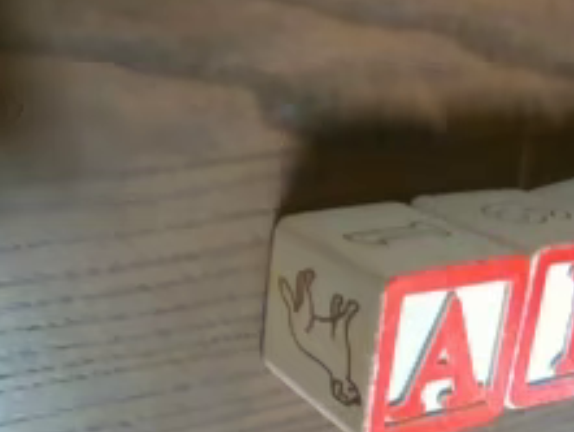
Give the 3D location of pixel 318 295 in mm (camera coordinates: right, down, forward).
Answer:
(4, 13, 144)

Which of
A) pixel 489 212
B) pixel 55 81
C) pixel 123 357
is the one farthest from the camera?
pixel 489 212

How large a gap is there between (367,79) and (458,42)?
0.021 m

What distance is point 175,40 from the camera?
13.2cm

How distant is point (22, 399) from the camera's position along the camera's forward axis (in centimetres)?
13.4

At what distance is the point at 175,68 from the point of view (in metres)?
0.133

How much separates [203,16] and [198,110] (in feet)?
0.049

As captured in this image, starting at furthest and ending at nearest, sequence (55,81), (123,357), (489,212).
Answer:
(489,212)
(123,357)
(55,81)

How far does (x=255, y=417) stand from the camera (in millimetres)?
165

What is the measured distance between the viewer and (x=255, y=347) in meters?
0.159

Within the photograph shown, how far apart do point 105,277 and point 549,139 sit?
10.1 cm

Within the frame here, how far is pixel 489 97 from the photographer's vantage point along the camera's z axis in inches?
6.88

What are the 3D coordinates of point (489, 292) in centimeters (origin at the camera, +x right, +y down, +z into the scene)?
(3.1, 1.2, 14.3)

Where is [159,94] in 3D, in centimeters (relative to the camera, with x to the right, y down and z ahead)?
(-2.0, -1.9, 13.3)

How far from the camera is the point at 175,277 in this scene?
0.144m

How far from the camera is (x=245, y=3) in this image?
0.449ft

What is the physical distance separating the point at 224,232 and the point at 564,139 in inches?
3.24

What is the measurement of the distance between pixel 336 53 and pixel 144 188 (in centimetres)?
4.2

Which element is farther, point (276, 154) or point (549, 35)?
point (549, 35)

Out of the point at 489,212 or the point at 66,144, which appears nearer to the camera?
the point at 66,144

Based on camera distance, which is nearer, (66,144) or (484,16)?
(66,144)

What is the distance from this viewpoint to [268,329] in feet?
0.515

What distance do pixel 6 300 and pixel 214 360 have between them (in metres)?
0.043
